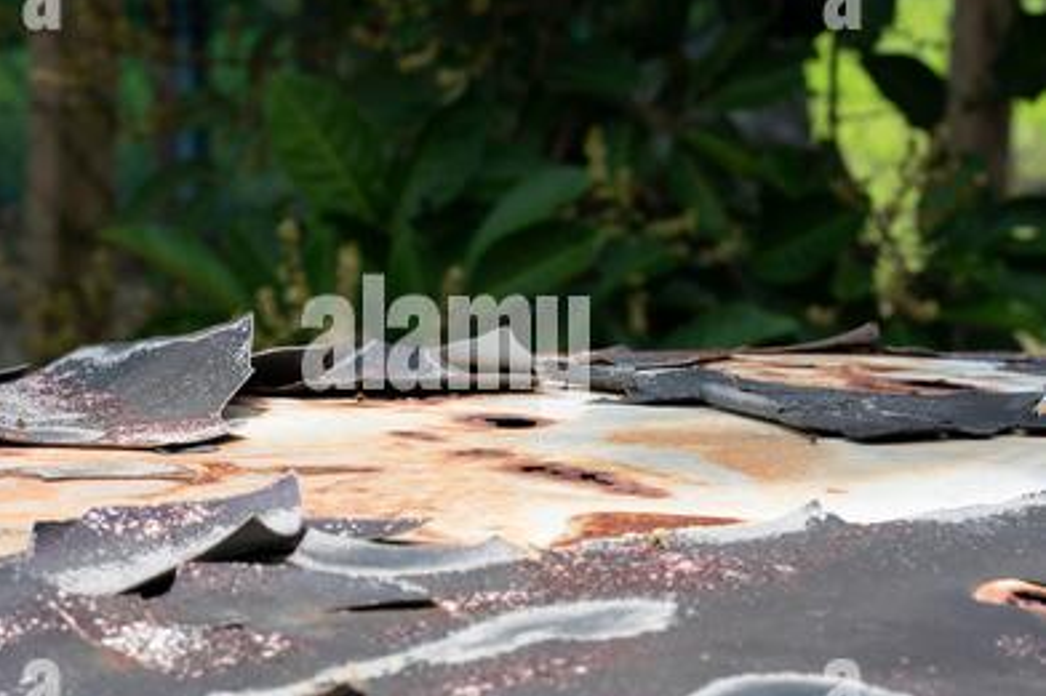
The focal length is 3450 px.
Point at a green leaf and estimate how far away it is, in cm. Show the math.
Position in the image: (326, 148)
Edge pixels: (278, 76), (377, 222)
Apparent size = sqrt((377 - 278)^2 + (222 - 76)^2) = 176 px
True size: about 12.0 cm
Depth = focal length * true size / apparent size = 3450 * 12.0 / 176 = 235.2 cm
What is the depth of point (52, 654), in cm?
103.7
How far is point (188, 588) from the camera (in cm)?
108.0
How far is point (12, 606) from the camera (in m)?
1.06
